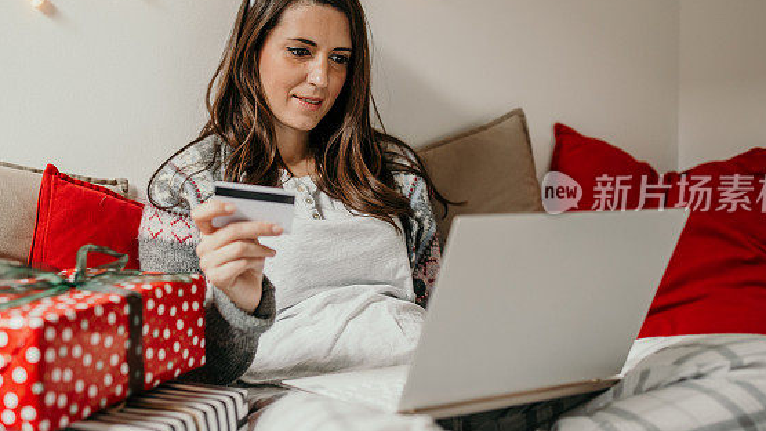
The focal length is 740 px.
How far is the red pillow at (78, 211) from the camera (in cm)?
116.5
